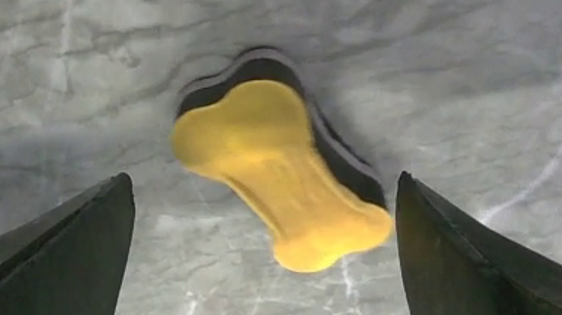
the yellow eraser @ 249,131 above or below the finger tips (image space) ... Above.
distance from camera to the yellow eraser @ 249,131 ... 11.7cm.
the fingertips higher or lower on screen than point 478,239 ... Higher.
